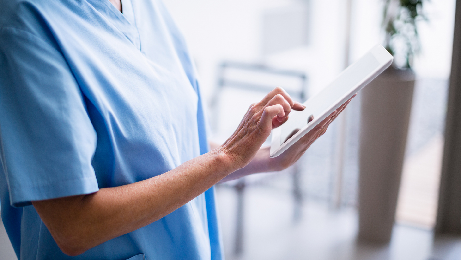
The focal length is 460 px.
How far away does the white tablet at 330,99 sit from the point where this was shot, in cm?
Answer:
approx. 68.0 cm
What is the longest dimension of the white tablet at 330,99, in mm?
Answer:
approx. 225 mm
